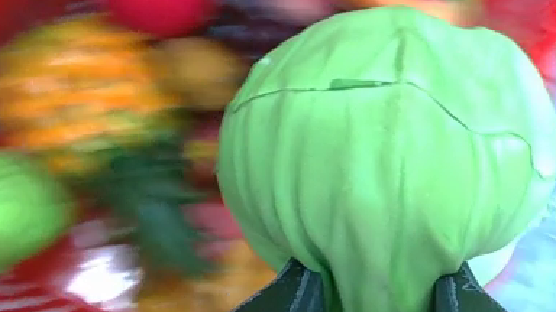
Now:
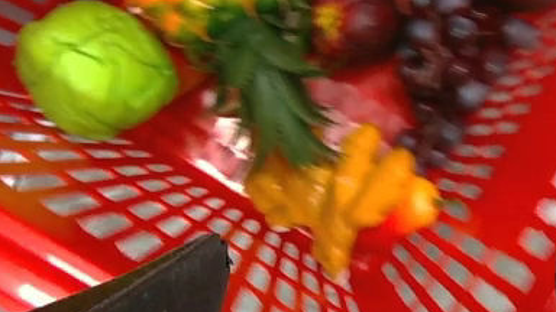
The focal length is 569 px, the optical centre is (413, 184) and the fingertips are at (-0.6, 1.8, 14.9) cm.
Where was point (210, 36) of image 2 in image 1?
[98, 173]
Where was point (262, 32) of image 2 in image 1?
[144, 167]
